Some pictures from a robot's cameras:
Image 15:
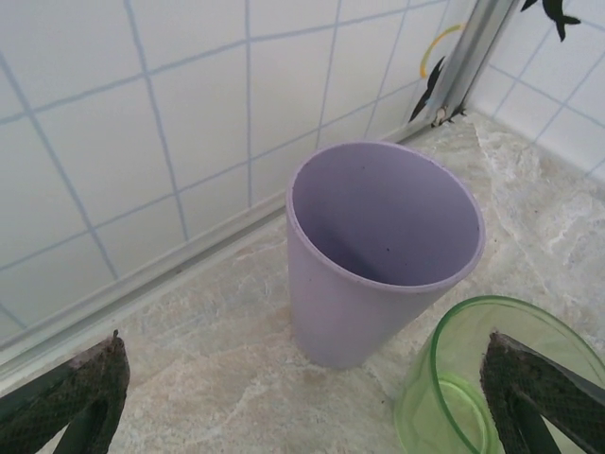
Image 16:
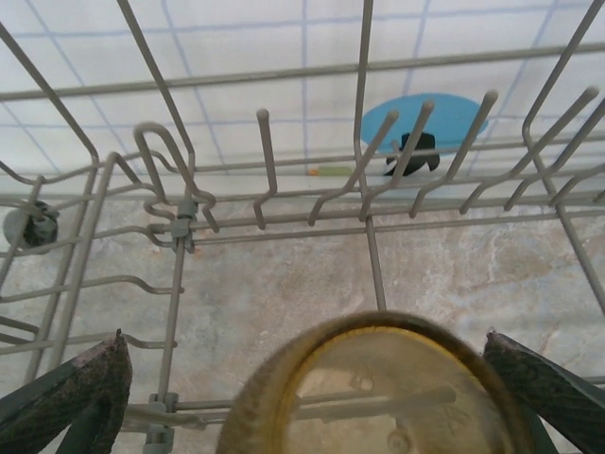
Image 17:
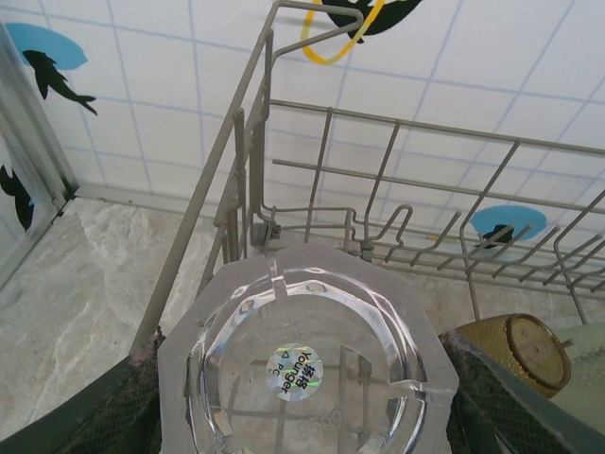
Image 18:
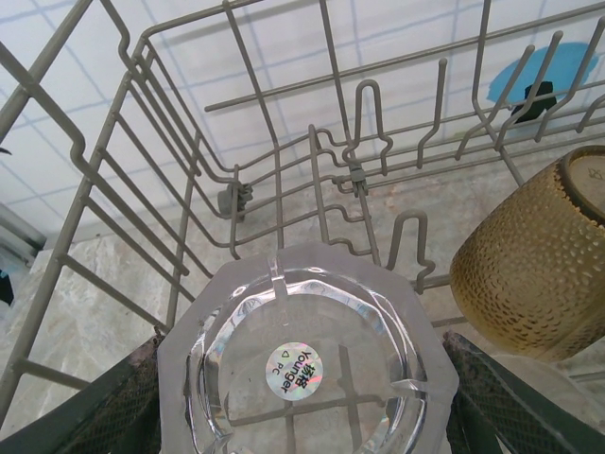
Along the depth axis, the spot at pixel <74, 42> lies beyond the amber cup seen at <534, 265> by 132 millimetres.
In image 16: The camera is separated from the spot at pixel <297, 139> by 278 millimetres.
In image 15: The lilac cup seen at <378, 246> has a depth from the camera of 235 millimetres.
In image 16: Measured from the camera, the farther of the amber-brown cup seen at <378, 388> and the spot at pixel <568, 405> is the amber-brown cup seen at <378, 388>.
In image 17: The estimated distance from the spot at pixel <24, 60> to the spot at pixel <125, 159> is 133 millimetres.
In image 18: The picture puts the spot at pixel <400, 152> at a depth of 340 millimetres.
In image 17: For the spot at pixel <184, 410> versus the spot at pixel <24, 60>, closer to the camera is the spot at pixel <184, 410>.
